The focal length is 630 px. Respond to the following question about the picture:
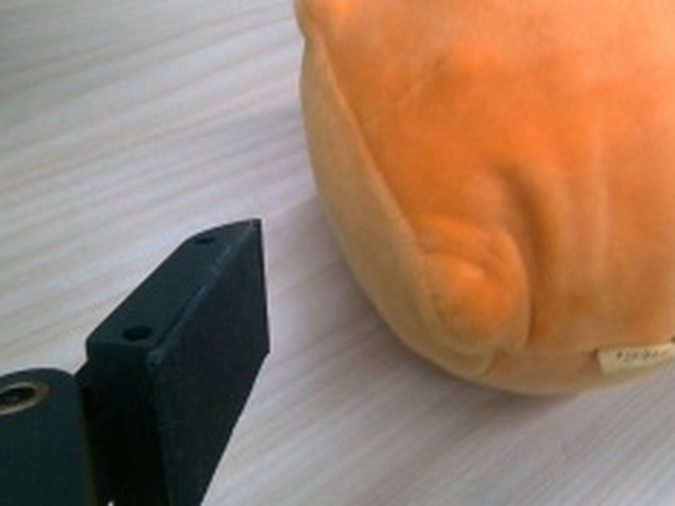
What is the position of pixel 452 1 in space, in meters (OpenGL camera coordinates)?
(0.027, 0.059, -0.142)

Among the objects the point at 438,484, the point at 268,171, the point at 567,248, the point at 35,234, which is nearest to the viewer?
the point at 567,248

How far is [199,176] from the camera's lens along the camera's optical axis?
222mm

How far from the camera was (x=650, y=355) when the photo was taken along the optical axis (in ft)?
0.44

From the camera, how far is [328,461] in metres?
0.17

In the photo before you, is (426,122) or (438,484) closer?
(426,122)

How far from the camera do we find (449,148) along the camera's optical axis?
0.437ft

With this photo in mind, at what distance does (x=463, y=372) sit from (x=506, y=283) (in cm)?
3.0

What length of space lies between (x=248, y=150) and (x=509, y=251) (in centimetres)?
12.9

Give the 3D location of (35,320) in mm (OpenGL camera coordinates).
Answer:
(-84, -19, -188)

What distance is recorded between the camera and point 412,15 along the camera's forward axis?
0.15 metres

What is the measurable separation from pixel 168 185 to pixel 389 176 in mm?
104

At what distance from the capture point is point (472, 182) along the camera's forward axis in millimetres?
130

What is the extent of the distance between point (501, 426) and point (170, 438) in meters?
0.13

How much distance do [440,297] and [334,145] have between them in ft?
0.17

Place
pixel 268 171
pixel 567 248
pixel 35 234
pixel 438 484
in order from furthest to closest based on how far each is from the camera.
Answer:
pixel 268 171 > pixel 35 234 > pixel 438 484 > pixel 567 248

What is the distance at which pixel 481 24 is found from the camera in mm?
136

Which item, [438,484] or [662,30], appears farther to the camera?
[438,484]

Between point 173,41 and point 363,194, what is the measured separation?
0.15 meters

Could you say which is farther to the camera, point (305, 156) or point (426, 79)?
point (305, 156)

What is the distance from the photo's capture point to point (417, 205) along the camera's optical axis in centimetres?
13.4

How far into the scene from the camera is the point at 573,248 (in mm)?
126

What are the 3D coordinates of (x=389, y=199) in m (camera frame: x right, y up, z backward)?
(0.012, 0.012, -0.139)
